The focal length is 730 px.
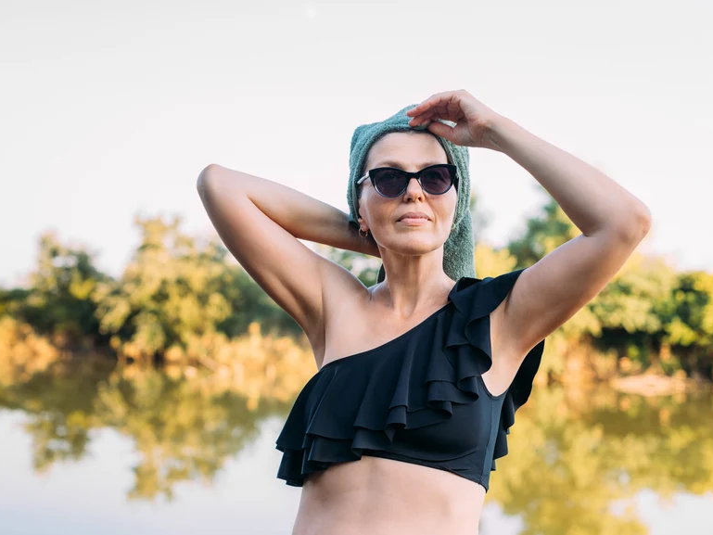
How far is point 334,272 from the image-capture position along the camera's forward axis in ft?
5.53

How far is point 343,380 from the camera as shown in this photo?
1504 millimetres

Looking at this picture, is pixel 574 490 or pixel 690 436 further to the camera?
pixel 690 436

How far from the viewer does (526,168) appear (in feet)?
4.54

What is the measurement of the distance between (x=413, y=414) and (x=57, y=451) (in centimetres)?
922

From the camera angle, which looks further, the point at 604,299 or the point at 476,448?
the point at 604,299

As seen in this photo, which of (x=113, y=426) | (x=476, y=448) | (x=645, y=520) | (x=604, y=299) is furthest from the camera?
(x=604, y=299)

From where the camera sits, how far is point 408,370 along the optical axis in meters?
1.45

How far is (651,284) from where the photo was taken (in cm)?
2007

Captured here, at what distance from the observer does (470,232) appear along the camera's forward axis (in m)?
1.73

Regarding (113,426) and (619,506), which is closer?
(619,506)

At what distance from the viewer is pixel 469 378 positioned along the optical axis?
1.41 m

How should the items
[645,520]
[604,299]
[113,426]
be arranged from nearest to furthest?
[645,520] → [113,426] → [604,299]

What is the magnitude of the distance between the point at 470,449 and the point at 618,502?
25.8 feet

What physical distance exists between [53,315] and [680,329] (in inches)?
784

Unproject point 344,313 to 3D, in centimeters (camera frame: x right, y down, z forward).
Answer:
(-3, 10, 162)

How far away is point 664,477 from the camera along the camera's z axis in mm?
9518

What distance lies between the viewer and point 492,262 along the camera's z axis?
19244mm

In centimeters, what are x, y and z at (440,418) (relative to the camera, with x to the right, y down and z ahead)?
(16, 29, 138)

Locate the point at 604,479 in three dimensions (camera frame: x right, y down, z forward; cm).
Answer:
(317, 272, 931)

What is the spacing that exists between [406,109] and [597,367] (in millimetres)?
20803

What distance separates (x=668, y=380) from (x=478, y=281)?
20.6 meters

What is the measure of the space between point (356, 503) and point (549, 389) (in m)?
18.1
